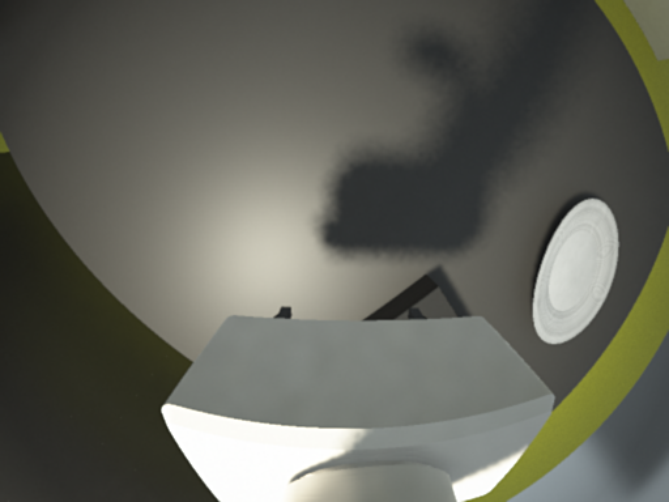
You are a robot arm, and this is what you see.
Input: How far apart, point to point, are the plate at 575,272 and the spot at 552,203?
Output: about 11.2 cm
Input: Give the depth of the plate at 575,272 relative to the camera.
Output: about 24.4 cm
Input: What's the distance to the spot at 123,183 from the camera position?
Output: about 20.9 cm
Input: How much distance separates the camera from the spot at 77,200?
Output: about 20.9 cm
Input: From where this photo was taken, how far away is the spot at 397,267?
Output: about 23.8 cm
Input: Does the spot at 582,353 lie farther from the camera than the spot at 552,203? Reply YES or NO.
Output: YES
